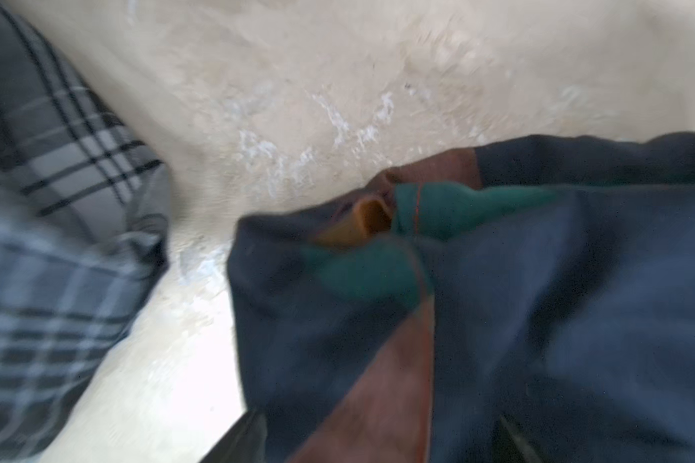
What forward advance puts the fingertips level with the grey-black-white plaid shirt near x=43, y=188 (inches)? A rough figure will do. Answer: 2 in
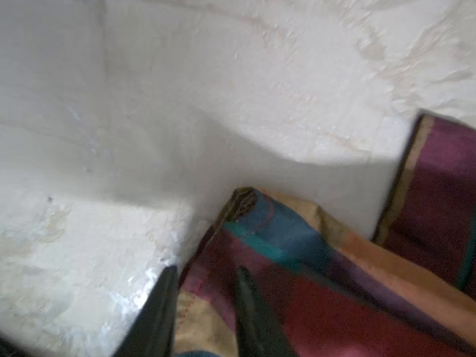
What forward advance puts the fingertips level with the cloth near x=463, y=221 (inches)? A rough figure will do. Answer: 1 in
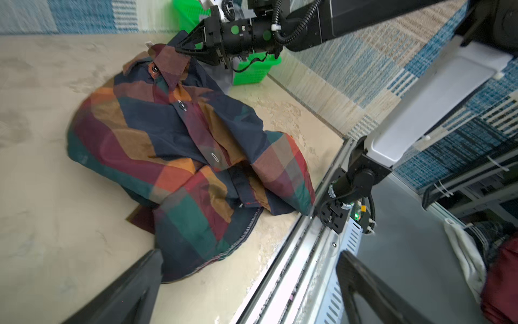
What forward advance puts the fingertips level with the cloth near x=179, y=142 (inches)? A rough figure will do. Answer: 8 in
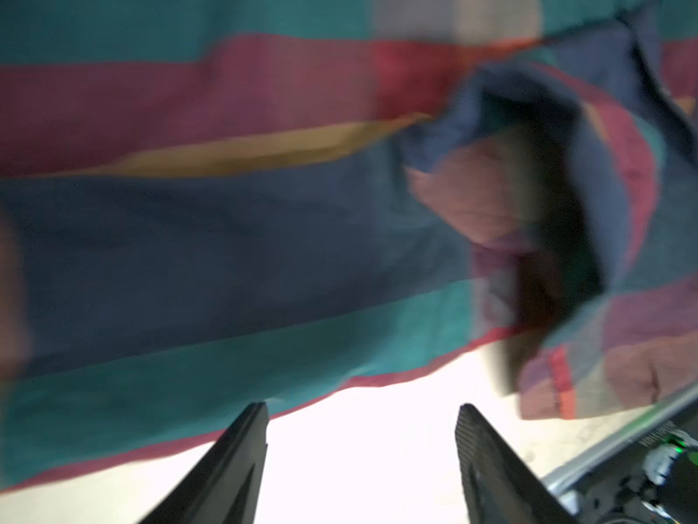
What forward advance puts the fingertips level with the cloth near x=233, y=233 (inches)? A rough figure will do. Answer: 2 in
